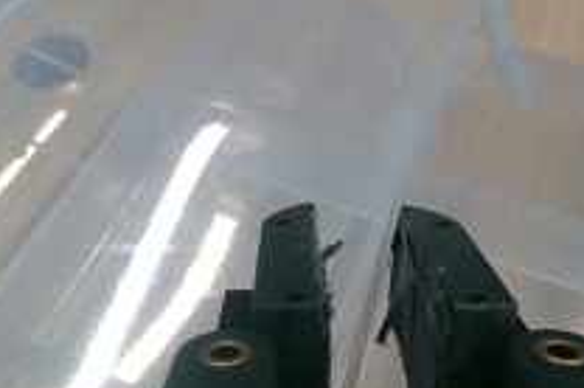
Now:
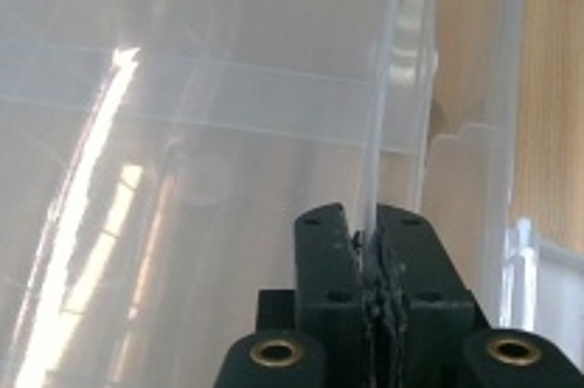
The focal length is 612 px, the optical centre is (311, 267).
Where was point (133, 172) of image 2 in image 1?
hidden
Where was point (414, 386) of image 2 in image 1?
on the gripper
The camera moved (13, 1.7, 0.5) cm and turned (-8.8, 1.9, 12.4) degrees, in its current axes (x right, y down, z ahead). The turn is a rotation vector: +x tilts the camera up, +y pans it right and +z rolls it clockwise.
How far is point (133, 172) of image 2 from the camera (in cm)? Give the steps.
Match in image 1: hidden, so can't triangulate
Depth ≈ 24.0 cm
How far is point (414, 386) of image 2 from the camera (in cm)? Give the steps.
Match in image 1: it moves with the camera, so can't triangulate
Depth ≈ 8.4 cm
